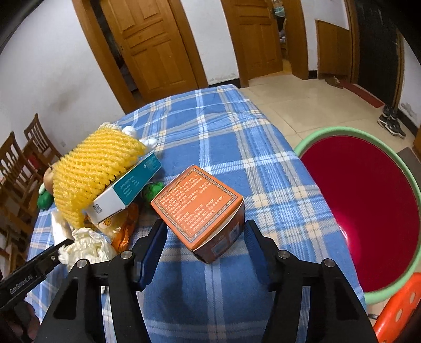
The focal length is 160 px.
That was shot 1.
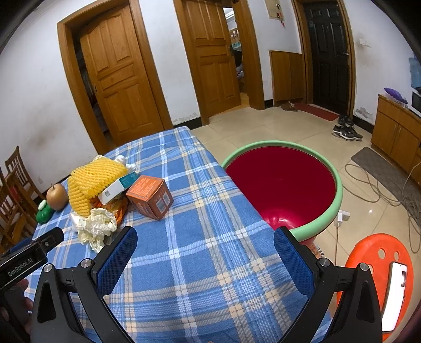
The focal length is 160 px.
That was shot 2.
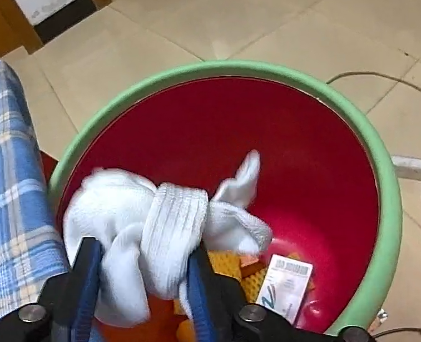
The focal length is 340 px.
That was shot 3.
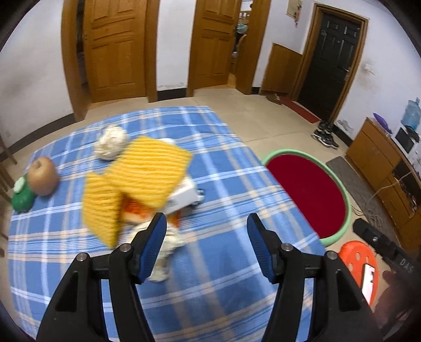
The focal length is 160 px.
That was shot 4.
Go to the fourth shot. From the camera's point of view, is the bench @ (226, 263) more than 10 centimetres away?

Yes.

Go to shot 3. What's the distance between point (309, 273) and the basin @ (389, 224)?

The straight-line distance between point (309, 273) and the basin @ (389, 224) is 22.7 centimetres.

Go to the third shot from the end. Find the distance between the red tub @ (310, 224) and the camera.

The camera is separated from the red tub @ (310, 224) by 17.3 centimetres.

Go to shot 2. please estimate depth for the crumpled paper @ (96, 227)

Seen from the camera, the crumpled paper @ (96, 227) lies at a depth of 18.6 centimetres.

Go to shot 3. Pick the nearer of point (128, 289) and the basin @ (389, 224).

In the comparison between point (128, 289) and the basin @ (389, 224), the closer to the camera is point (128, 289).

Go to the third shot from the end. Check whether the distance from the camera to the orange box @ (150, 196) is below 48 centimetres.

Yes.

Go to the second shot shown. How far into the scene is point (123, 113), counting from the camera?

From where the picture was taken, point (123, 113) is about 179.8 centimetres away.

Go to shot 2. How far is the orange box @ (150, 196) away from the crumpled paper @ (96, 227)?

The vector from the orange box @ (150, 196) to the crumpled paper @ (96, 227) has a length of 9.7 centimetres.

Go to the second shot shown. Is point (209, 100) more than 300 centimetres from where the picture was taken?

No.

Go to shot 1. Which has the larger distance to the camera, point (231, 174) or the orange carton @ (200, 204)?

Of point (231, 174) and the orange carton @ (200, 204), the more distant from the viewpoint is point (231, 174).

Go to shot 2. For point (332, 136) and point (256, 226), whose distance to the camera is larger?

Between point (332, 136) and point (256, 226), the greater distance from the camera belongs to point (332, 136).

